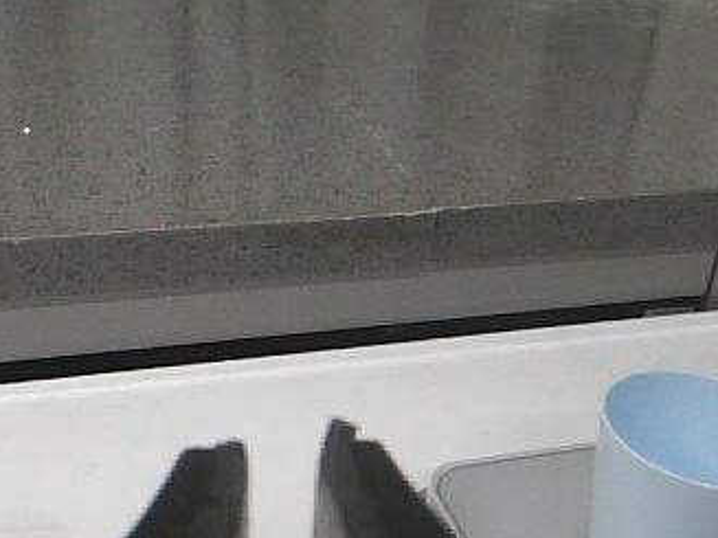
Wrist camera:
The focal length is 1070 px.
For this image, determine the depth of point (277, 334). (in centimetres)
66.3 centimetres.
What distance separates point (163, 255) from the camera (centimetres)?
60.0 centimetres.
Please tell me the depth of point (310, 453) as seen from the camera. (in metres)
0.583 metres.
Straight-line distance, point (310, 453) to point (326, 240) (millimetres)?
125 millimetres.
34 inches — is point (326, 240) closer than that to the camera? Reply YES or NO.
YES.
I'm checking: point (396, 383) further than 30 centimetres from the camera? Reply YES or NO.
YES.
